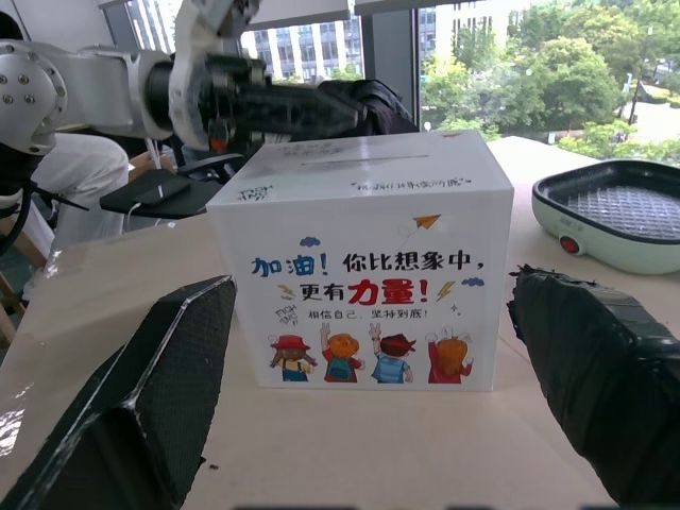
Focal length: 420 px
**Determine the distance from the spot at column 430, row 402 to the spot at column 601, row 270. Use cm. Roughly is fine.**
24cm

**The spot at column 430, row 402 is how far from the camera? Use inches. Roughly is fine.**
11in

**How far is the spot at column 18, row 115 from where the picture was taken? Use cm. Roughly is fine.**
28cm

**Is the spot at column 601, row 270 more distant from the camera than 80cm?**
no

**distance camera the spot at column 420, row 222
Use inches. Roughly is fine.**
9in

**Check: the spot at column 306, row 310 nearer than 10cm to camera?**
no

